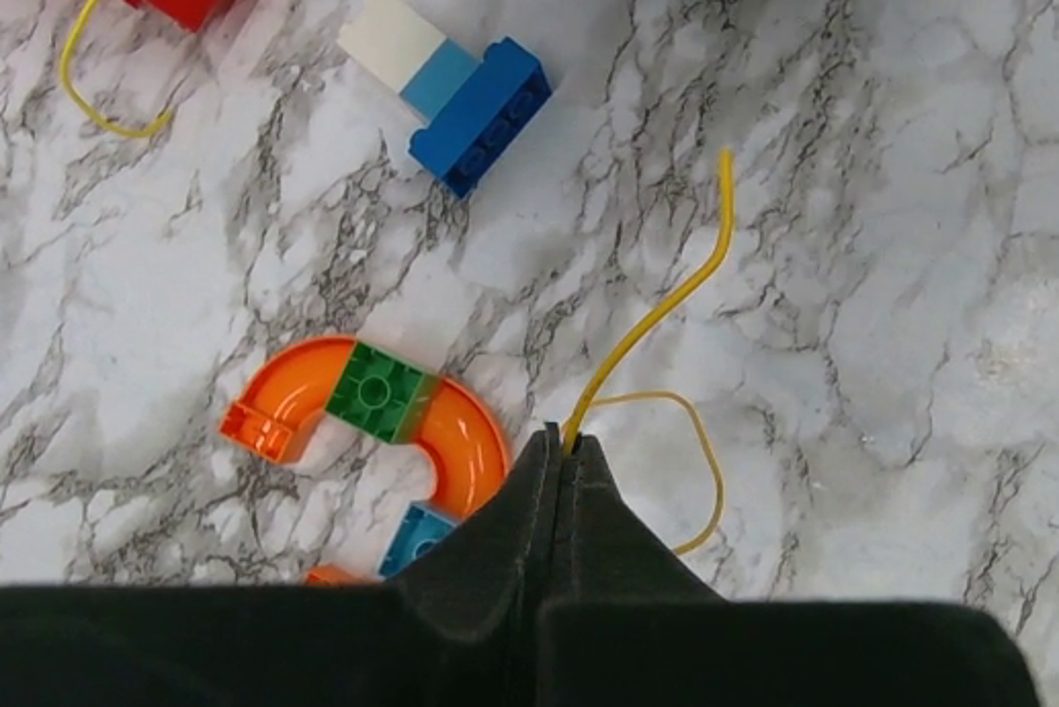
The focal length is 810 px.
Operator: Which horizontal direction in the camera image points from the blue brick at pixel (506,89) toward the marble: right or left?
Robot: right
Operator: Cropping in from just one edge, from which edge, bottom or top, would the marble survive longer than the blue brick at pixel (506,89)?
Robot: top
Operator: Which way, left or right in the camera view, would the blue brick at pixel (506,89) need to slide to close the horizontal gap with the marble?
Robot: right
